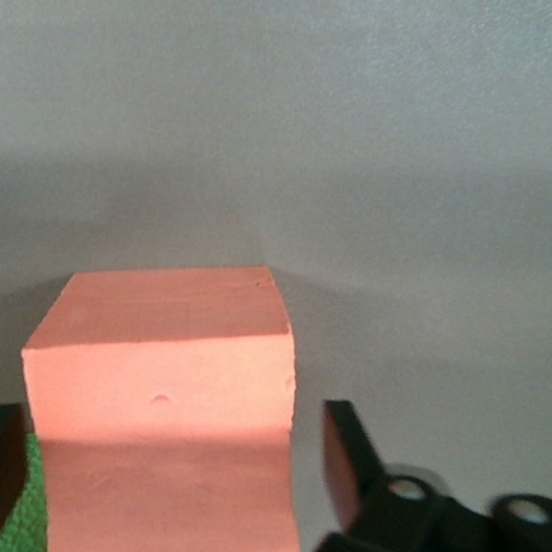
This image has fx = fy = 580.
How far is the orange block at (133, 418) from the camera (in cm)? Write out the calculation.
Real size ≈ 5.9 cm
Opposite edges: (31, 420), (291, 415)
Apparent size = sqrt((291 - 31)^2 + (420 - 415)^2) = 260 px
Depth = focal length * real size / apparent size = 580 * 5.9 / 260 = 13.2 cm
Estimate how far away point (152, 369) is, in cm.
12.8
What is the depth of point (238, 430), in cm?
13.0
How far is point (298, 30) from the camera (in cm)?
17.4
